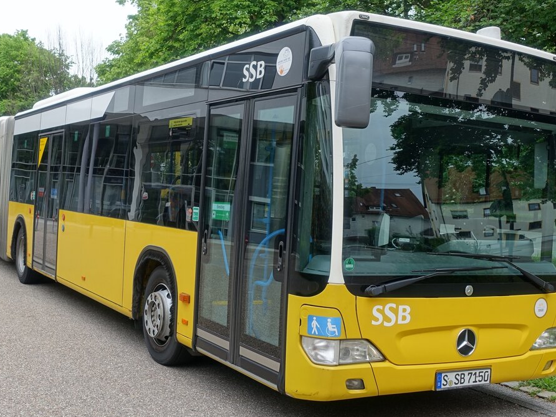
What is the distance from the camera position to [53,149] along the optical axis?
10573mm

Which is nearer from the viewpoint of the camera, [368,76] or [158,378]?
[368,76]

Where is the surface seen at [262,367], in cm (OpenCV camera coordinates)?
(-11, 114, 496)

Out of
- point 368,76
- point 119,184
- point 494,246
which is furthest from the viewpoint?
point 119,184

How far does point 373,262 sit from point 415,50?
1.51 m

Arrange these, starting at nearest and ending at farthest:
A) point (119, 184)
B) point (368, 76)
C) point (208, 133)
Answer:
point (368, 76) < point (208, 133) < point (119, 184)

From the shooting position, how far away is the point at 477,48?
5.13 m

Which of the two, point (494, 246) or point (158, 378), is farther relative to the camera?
point (158, 378)

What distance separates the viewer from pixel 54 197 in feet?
33.8

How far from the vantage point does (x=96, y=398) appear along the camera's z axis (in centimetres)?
557

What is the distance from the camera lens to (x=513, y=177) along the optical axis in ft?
17.1

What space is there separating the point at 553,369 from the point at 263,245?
2495 mm

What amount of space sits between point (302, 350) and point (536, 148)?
243cm

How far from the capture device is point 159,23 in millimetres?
20024

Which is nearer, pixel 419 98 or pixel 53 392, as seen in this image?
pixel 419 98

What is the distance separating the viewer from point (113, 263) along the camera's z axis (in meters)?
8.00

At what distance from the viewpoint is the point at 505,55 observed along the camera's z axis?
5.27m

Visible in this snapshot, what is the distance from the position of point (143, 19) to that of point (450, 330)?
106 ft

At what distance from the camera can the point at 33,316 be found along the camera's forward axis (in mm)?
9095

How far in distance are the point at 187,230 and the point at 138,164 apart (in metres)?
1.50

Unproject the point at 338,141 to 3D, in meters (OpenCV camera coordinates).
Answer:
(0.39, -0.44, 4.53)

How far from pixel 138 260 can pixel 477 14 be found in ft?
25.3

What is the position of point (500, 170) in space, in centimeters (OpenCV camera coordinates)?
(165, -28, 515)
